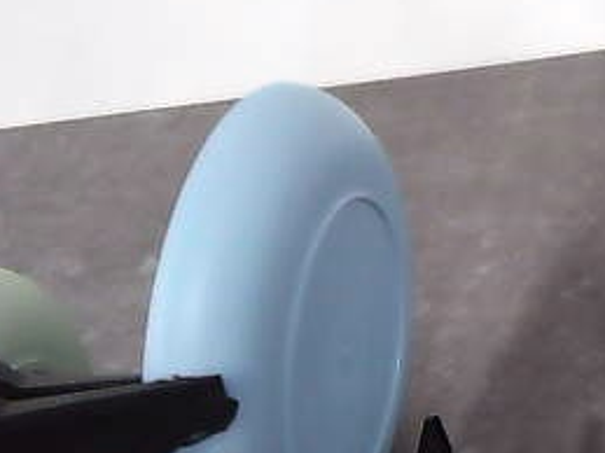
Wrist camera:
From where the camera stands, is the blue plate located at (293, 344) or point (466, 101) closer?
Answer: The blue plate located at (293, 344) is nearer.
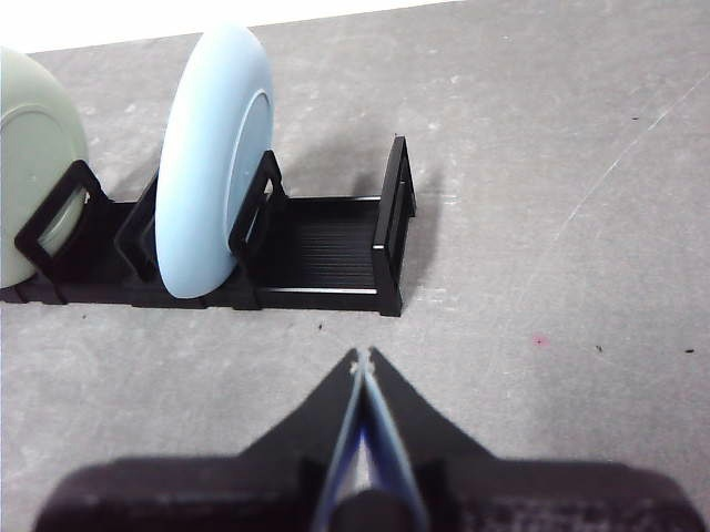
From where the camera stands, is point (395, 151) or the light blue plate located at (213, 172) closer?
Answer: The light blue plate located at (213, 172) is nearer.
